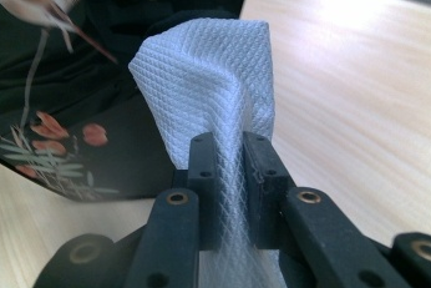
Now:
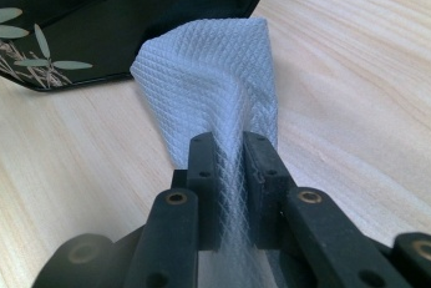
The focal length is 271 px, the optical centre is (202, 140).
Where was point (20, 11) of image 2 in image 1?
[84, 168]
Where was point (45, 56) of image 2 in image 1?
[91, 187]
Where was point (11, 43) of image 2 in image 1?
[72, 180]
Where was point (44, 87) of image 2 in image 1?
[84, 201]
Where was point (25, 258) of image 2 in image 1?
out of view
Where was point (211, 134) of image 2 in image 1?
moved
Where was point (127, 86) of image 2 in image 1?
[141, 202]
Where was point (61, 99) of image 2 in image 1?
[94, 207]
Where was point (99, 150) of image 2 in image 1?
hidden
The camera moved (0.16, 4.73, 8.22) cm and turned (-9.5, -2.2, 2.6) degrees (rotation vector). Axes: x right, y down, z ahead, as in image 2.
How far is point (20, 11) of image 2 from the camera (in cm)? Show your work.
Match in image 1: (84, 168)
Lens distortion: small
Without the rotation = (84, 168) rotated by (9.5, 2.2, -2.6) degrees = (97, 128)
Parallax in y = 128 - 11 = 117 px
Pixels from centre = 128 - 140 = -12 px
Depth = (focal length * move down - pixels from centre * move ahead) / parallax = (271 * 4.73 - (-12) * 8.22) / 117 = (1281.83 - (-98.64)) / 117 = 1380.47 / 117 = 11.8 cm
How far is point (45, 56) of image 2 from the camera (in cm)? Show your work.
Match in image 1: (91, 187)
Lens distortion: small
Without the rotation = (91, 187) rotated by (9.5, 2.2, -2.6) degrees = (106, 146)
Parallax in y = 146 - 56 = 90 px
Pixels from centre = 146 - 140 = 6 px
Depth = (focal length * move down - pixels from centre * move ahead) / parallax = (271 * 4.73 - 6 * 8.22) / 90 = (1281.83 - 49.32) / 90 = 1232.51 / 90 = 13.7 cm
